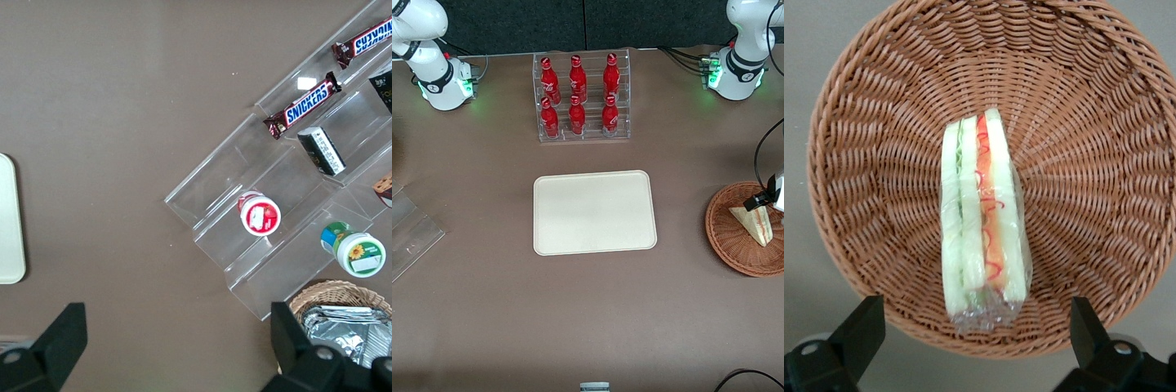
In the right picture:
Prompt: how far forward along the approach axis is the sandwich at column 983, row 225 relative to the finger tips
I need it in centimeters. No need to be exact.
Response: Looks like 4 cm.

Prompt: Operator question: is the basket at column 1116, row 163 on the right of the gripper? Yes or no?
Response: yes

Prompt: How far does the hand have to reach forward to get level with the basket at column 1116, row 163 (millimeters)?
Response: The basket at column 1116, row 163: 117 mm.

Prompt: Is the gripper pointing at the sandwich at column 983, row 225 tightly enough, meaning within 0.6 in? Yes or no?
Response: no

